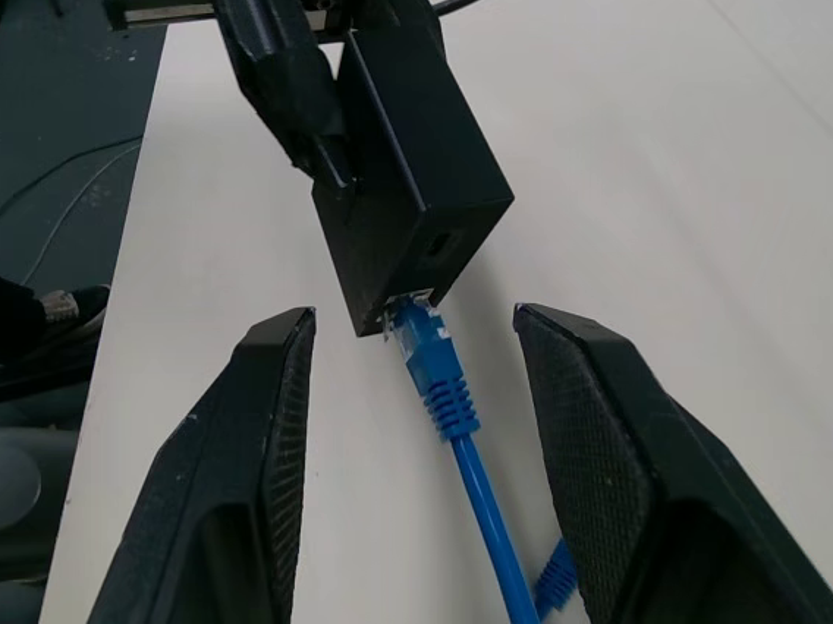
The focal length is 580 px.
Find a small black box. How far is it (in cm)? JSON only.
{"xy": [431, 191], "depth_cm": 9.9}
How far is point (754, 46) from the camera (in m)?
0.353
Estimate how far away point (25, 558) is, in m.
0.351
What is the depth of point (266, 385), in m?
0.072
